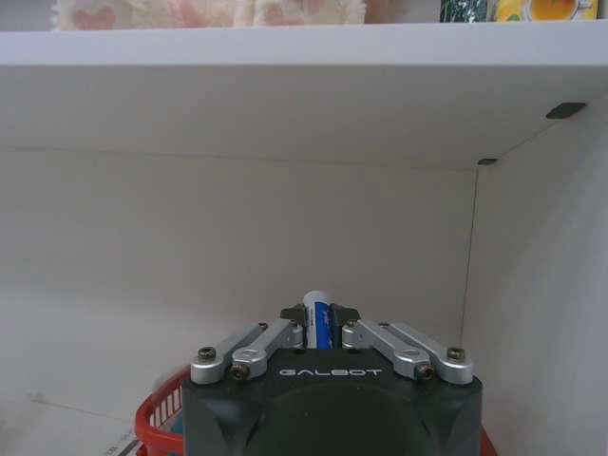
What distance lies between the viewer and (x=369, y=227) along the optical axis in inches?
15.09

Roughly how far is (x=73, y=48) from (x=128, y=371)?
385 mm

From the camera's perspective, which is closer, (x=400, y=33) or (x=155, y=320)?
(x=400, y=33)

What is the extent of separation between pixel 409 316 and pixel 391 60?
0.289m

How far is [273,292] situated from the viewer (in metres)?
0.410

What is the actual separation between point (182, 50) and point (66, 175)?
0.370m

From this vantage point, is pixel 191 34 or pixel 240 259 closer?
pixel 191 34

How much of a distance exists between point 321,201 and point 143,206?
210mm

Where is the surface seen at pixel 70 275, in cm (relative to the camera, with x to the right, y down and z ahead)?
(-28.6, 5.6, 46.3)

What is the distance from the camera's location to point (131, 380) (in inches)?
17.69

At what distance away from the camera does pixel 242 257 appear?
41.4 cm

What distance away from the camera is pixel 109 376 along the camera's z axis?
1.499 ft

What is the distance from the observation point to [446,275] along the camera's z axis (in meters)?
0.369

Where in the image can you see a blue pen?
[317, 324]

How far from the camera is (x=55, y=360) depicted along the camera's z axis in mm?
475

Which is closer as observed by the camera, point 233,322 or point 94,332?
point 233,322

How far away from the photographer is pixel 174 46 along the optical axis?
17.2cm

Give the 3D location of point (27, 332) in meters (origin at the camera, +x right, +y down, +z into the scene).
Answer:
(-0.356, 0.134, 0.483)
